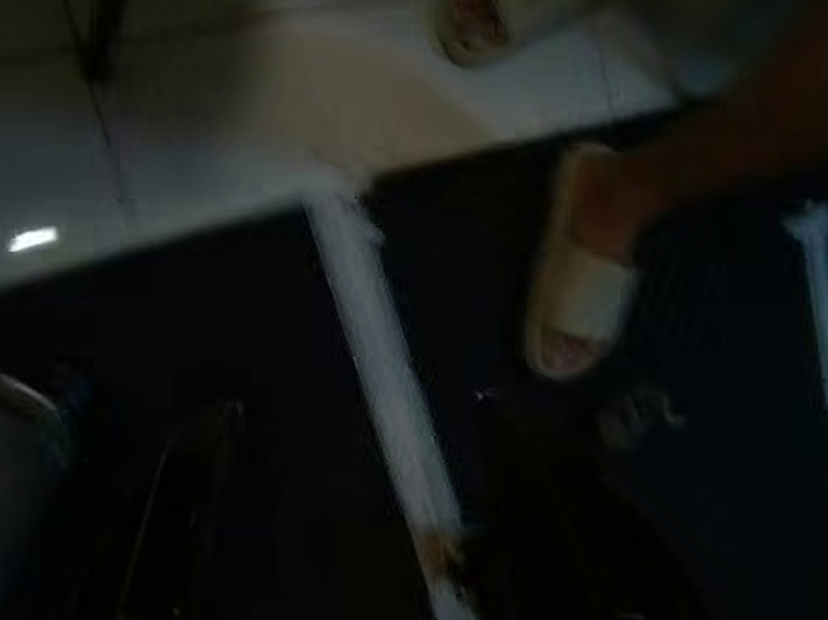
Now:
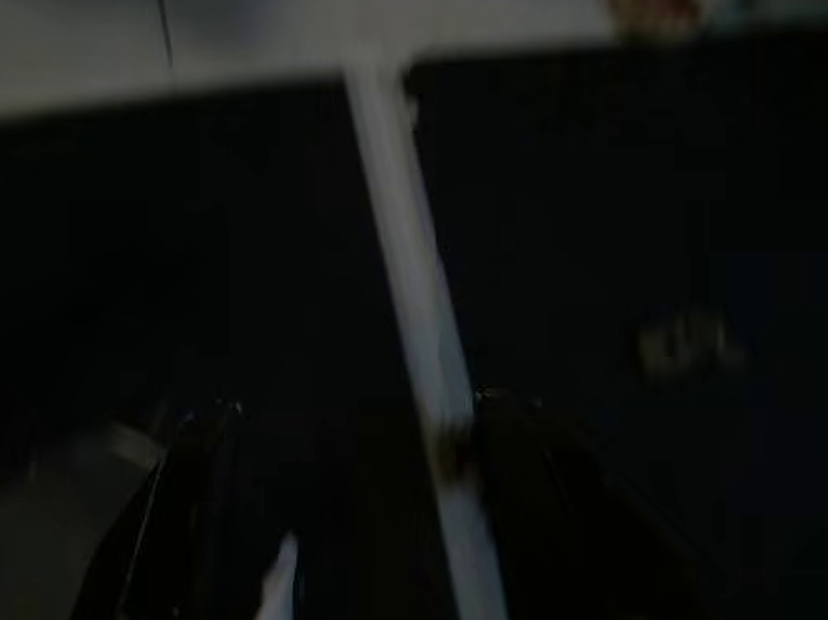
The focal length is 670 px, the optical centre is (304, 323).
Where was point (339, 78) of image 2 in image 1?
[300, 206]
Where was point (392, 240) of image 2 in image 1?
[368, 362]
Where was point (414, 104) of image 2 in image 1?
[375, 222]
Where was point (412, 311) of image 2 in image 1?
[393, 426]
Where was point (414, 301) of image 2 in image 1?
[394, 416]
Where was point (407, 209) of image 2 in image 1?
[379, 329]
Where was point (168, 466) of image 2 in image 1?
on the gripper
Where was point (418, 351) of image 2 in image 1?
[403, 462]
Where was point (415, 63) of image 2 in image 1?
[372, 181]
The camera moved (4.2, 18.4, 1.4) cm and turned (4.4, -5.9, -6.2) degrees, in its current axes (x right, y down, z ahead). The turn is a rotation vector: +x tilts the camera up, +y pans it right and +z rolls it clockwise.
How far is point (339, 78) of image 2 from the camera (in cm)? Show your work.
Match in image 1: (300, 206)
Lens distortion: small
With the camera's turn undone = (300, 206) rotated by (-4.4, 5.9, 6.2) degrees = (379, 262)
Parallax in y = 262 - 78 = 184 px
Pixels from centre = 262 - 323 = -61 px
Depth = (focal length · move down - pixels from centre · move ahead) / parallax = (670 · 18.4 - (-61) · 1.4) / 184 = (12328 - (-85.4)) / 184 = 12413.4 / 184 = 67.5 cm
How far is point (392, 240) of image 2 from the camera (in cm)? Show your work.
Match in image 1: (368, 362)
Lens distortion: small
With the camera's turn undone = (368, 362) rotated by (-4.4, 5.9, 6.2) degrees = (432, 426)
Parallax in y = 426 - 240 = 186 px
Pixels from centre = 426 - 323 = 103 px
Depth = (focal length · move down - pixels from centre · move ahead) / parallax = (670 · 18.4 - 103 · 1.4) / 186 = (12328 - 144.2) / 186 = 12183.8 / 186 = 65.5 cm
